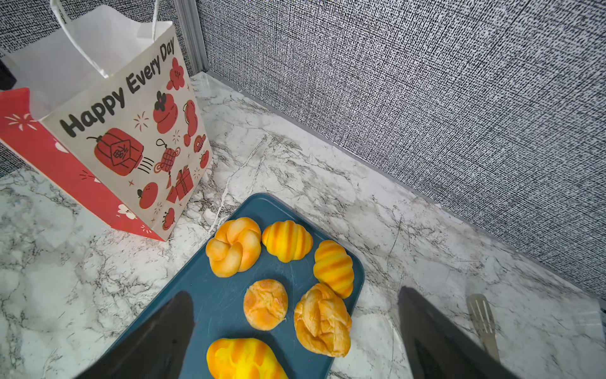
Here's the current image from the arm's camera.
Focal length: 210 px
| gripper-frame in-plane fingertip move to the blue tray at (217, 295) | 5.1 inches left, 8.6 inches down. |
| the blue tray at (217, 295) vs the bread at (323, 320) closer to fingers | The bread. |
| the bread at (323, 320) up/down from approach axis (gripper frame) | 8.6 inches down. |
